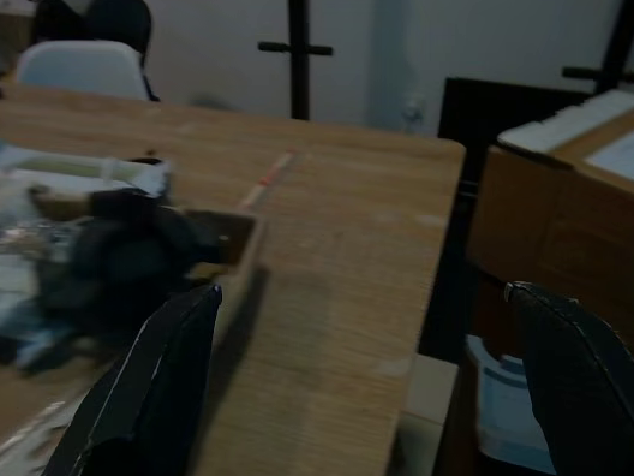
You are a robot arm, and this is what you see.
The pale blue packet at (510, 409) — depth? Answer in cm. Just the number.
30.1
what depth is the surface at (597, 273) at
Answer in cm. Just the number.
34.4
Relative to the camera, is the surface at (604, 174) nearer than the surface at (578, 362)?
no
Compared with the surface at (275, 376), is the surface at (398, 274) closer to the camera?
no
